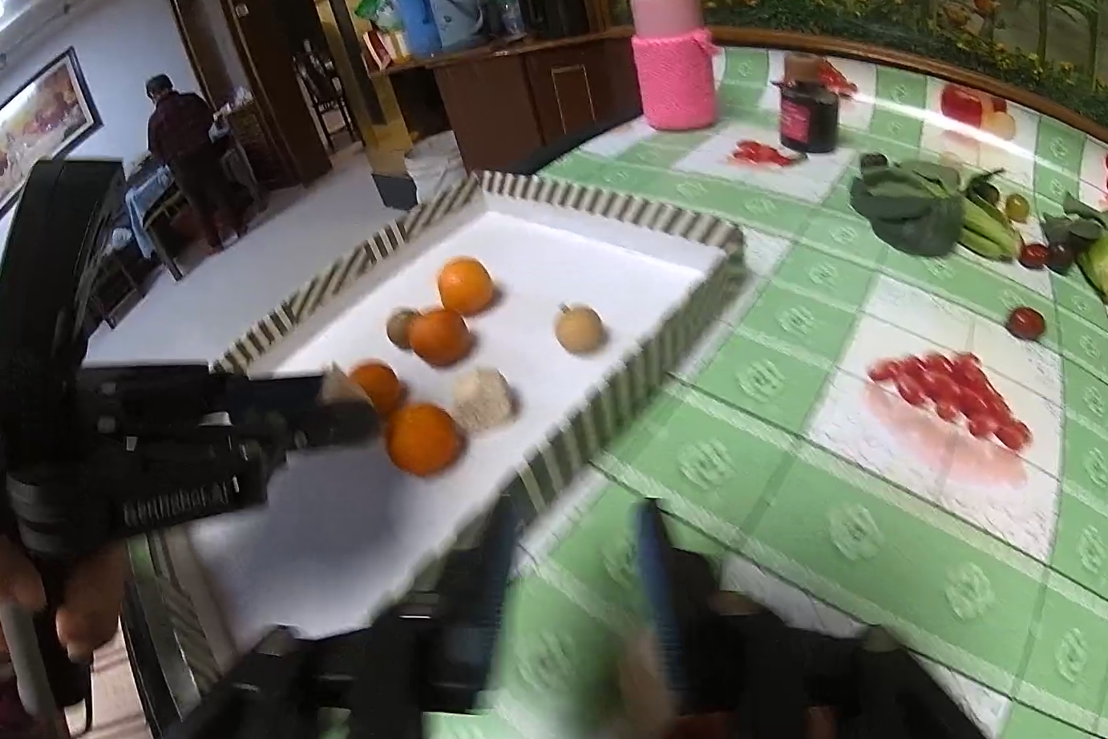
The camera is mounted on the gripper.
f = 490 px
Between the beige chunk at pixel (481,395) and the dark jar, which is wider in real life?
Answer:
The dark jar
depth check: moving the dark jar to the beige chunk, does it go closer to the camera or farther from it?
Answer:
Closer
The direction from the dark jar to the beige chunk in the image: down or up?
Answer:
Down
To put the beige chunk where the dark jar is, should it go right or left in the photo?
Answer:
Right
